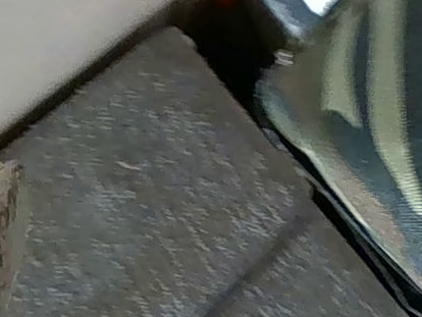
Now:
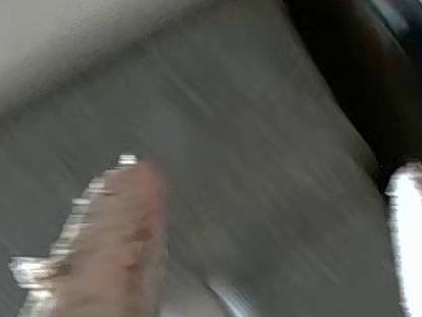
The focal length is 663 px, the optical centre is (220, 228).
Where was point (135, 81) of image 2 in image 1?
[61, 158]
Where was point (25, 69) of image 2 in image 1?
out of view
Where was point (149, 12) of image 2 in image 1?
[67, 86]
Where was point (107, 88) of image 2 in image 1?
[34, 170]
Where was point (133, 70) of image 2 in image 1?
[58, 148]
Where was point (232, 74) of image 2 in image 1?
[161, 136]
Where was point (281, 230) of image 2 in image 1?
[240, 284]
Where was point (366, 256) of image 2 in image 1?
[333, 296]
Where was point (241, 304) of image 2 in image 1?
out of view
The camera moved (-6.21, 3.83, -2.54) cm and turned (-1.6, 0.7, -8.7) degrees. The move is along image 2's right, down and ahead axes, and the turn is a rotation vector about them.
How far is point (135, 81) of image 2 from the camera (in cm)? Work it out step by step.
Same point in image 1: (61, 158)
Lens distortion: small
Without the rotation = (61, 158) rotated by (1.6, -0.7, 8.7) degrees = (66, 115)
Shift in x = 66 - 135 = -69 px
Pixels from centre = 66 - 220 = -154 px
Depth = (focal length · move right - pixels from centre · move ahead) / shift = (663 · (-6.21) - (-154) · (-2.54)) / (-69) = (-4117.23 - 391.16) / (-69) = -4508.39 / (-69) = 65.3 cm
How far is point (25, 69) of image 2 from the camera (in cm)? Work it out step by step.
Same point in image 1: out of view, so can't triangulate
Depth ≈ 63.3 cm
